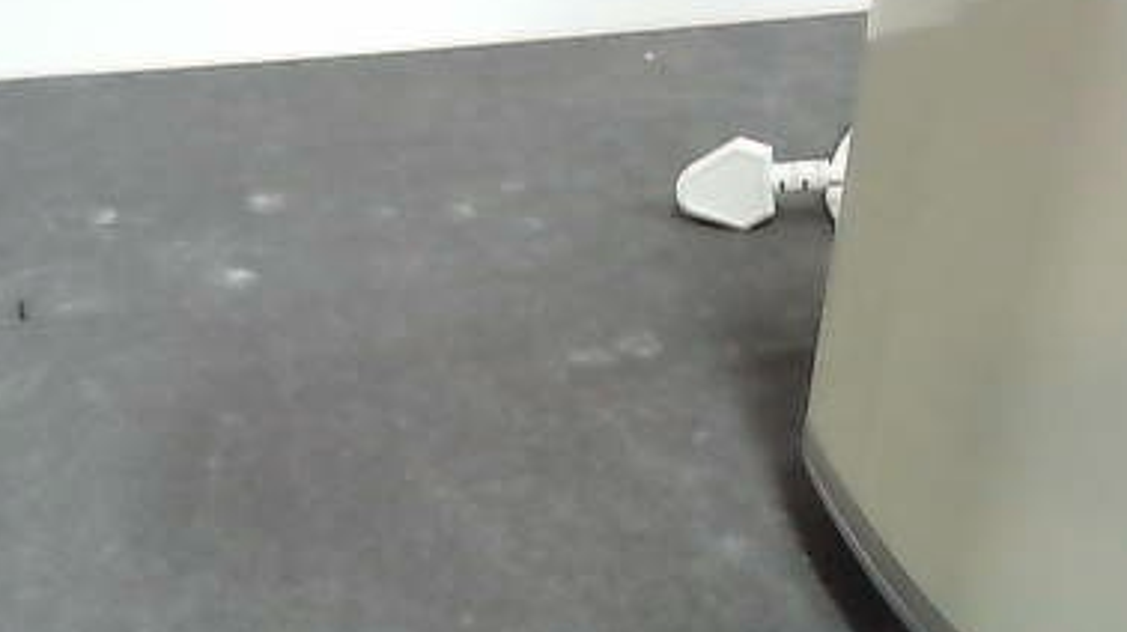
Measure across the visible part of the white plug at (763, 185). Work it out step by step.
True size ≈ 3.0 cm
Edges: (761, 143), (766, 223)
Size in pixels = sqrt((766 - 761)^2 + (223 - 143)^2) = 80 px
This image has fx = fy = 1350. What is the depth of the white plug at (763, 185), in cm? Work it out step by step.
Depth = focal length * true size / size in pixels = 1350 * 3.0 / 80 = 50.6 cm
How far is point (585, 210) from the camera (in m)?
0.54
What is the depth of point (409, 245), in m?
0.52
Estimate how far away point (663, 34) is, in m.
0.73
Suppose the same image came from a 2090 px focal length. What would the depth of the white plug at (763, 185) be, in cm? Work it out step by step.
Depth = focal length * true size / size in pixels = 2090 * 3.0 / 80 = 78.4 cm
